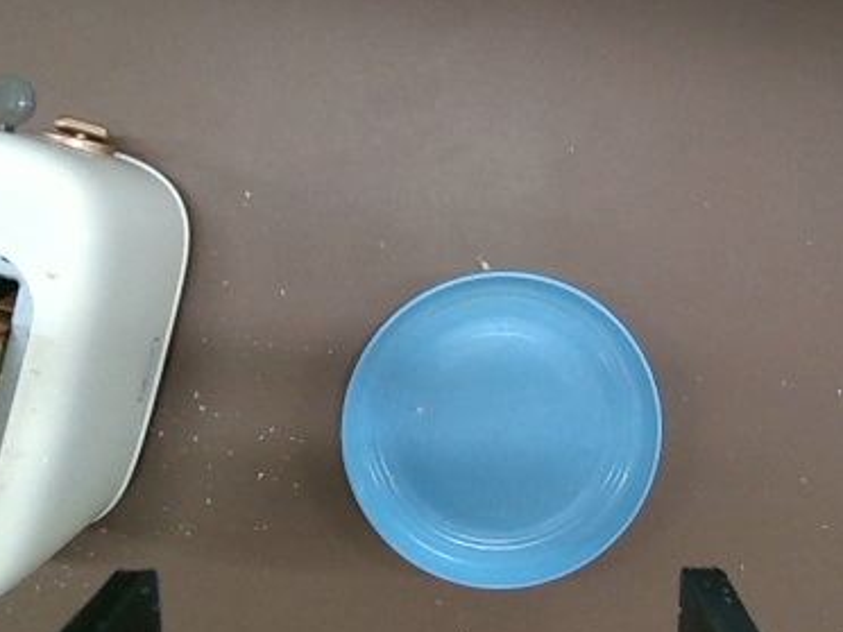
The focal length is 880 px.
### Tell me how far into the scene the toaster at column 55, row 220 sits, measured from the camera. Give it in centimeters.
38.6

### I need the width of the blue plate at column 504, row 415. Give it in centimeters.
19.8

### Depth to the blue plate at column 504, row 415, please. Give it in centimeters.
56.2

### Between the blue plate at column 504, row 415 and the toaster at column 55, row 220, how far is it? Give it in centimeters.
29.3

